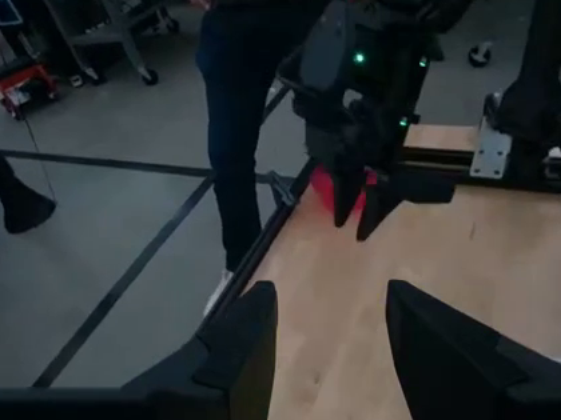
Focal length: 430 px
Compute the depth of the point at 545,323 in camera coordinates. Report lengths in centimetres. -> 51.2 cm
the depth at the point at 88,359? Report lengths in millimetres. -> 1547 mm
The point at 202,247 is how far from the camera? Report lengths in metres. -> 1.885 m
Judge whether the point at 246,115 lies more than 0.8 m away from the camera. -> yes
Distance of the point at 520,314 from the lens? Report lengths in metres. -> 0.529 m
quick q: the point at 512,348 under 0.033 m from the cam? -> no
